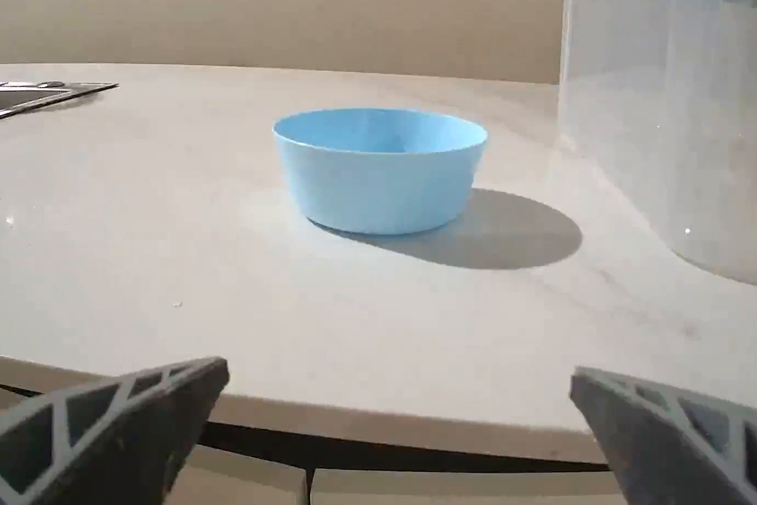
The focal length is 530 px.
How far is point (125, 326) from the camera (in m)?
0.187
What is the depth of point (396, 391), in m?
0.163
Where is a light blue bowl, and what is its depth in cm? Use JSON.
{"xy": [366, 171], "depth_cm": 24.6}
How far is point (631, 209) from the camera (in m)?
0.333
